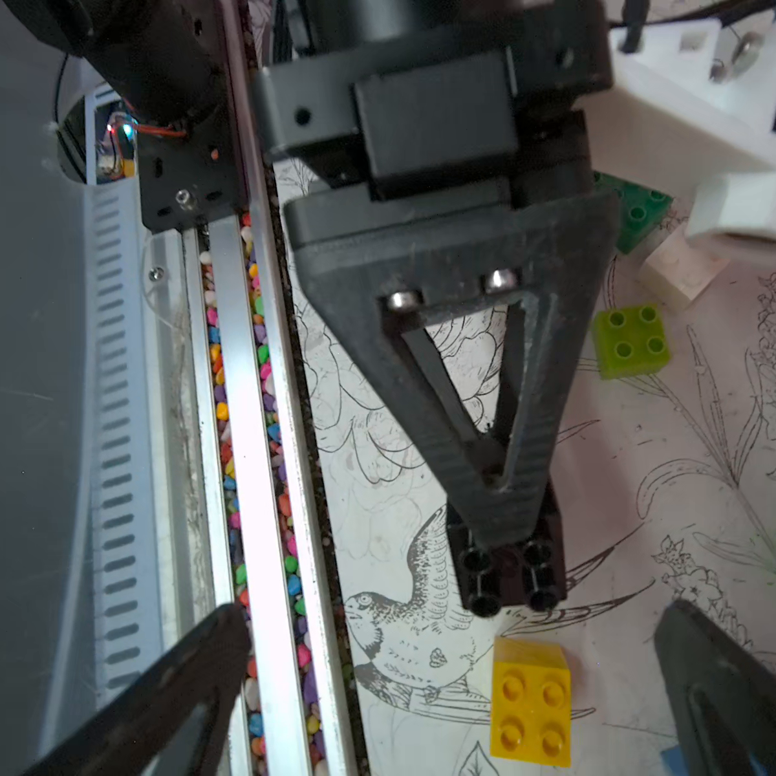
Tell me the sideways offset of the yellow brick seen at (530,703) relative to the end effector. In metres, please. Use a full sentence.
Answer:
The side-to-side move that centers the gripper on the yellow brick seen at (530,703) is 0.031 m right.
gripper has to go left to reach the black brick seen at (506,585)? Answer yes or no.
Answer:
No
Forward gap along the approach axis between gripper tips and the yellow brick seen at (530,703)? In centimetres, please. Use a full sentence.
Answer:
Counting only the direction the gripper points, the yellow brick seen at (530,703) is ahead of the jaw tips by 4.1 cm.
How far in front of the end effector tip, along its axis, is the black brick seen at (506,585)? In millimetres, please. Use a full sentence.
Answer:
In the pointing direction, the distance still to close between the jaws and the black brick seen at (506,585) is 24 mm.
